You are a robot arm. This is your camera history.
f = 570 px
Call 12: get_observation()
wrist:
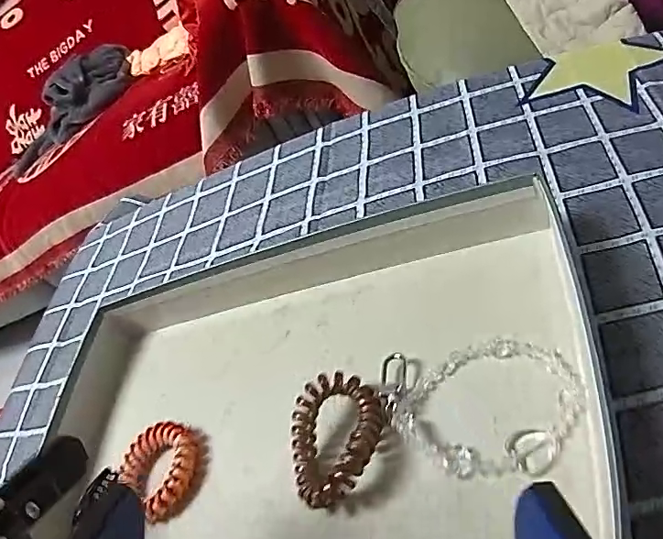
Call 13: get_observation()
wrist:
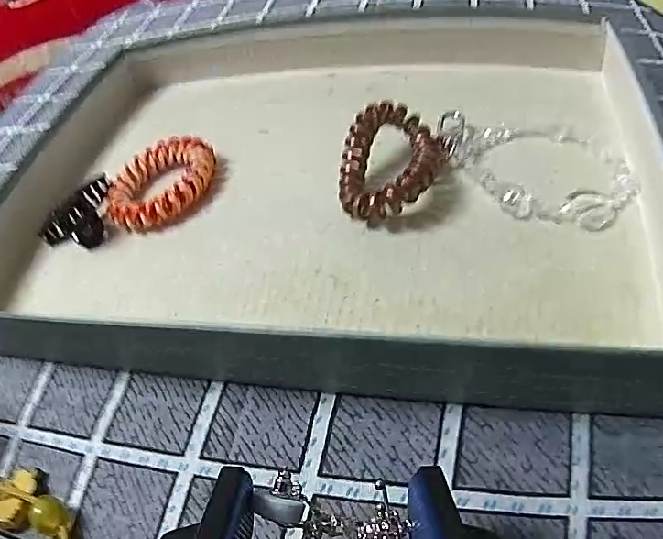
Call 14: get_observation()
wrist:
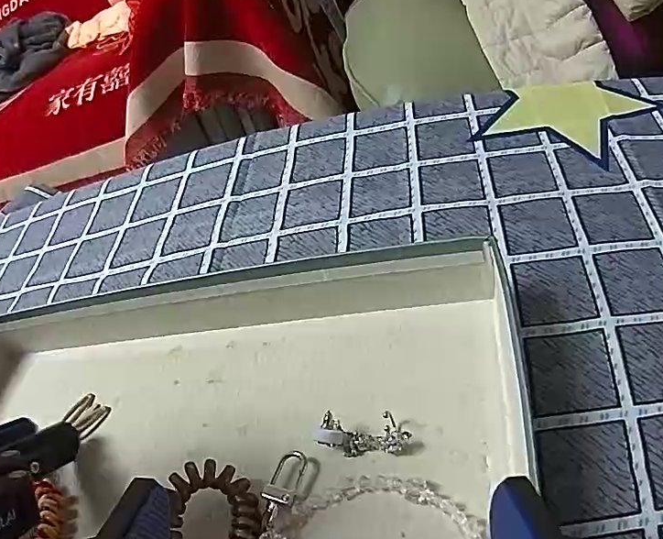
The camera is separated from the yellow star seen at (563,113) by 12.6 inches.
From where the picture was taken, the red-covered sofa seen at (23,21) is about 47.1 inches away.
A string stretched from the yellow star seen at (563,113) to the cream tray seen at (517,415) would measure 8.9 inches.
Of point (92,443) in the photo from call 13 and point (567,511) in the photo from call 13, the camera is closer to point (567,511) in the photo from call 13.
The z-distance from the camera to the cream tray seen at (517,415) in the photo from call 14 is 6.7 inches.
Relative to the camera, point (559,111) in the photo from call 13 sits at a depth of 9.9 inches.
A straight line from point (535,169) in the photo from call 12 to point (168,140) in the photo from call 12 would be 34.5 inches long.
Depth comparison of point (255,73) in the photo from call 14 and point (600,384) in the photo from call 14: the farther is point (255,73) in the photo from call 14.
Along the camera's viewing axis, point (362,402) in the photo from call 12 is 9.3 inches out.
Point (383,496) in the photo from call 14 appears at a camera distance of 7.4 inches.
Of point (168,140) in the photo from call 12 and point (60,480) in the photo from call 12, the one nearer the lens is point (60,480) in the photo from call 12.
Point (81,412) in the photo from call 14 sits 10.0 inches from the camera.
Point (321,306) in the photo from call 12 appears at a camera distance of 12.0 inches.
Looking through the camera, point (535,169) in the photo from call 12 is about 12.1 inches away.
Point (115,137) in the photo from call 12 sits 43.9 inches from the camera.
